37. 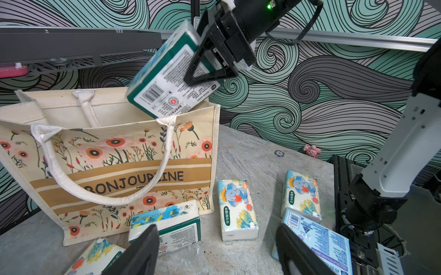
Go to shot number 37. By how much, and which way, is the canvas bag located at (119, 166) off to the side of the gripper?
Left: 212 mm
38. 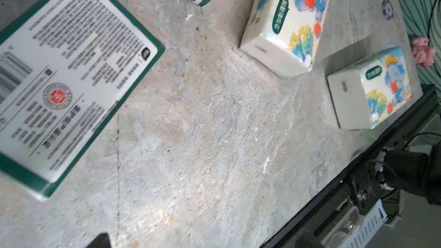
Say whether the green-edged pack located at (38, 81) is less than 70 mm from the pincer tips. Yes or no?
No
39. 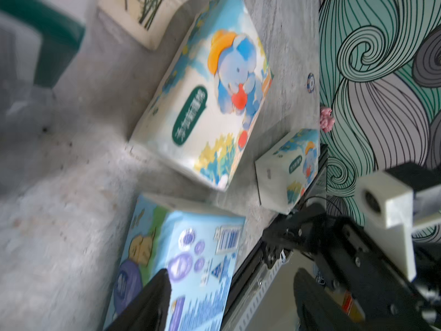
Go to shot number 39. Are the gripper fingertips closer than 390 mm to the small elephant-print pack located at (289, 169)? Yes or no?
Yes
